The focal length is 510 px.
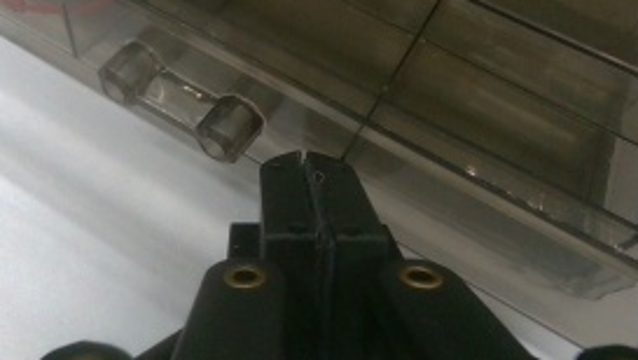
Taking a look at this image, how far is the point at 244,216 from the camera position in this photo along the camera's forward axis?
15.2cm

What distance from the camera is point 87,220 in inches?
5.49

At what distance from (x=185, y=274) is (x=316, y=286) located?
0.234ft

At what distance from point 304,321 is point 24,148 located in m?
0.12

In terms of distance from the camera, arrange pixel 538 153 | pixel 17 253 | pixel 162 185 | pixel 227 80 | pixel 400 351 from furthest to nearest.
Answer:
pixel 538 153 > pixel 162 185 > pixel 17 253 > pixel 227 80 > pixel 400 351

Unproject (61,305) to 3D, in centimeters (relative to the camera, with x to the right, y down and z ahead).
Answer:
(-6.8, 3.3, 12.7)

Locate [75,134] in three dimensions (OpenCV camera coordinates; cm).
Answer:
(-7.7, -1.5, 15.2)

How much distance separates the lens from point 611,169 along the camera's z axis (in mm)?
189

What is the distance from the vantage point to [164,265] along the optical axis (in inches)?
5.46

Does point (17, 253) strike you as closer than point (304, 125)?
No

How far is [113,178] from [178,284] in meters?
0.04

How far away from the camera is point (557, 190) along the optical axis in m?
0.18

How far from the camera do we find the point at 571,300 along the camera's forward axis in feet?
0.31

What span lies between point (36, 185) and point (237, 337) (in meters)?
0.11

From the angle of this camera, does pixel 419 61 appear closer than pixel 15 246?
No

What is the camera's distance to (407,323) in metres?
0.07

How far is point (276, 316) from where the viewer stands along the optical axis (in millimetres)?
64

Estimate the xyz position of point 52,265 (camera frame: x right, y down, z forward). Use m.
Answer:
(-0.073, 0.024, 0.131)

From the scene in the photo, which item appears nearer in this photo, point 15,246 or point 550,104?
point 15,246

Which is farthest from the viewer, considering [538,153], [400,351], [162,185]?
[538,153]

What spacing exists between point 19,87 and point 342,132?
0.12 metres

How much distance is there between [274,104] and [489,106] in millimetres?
123

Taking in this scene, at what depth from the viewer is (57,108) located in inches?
6.11
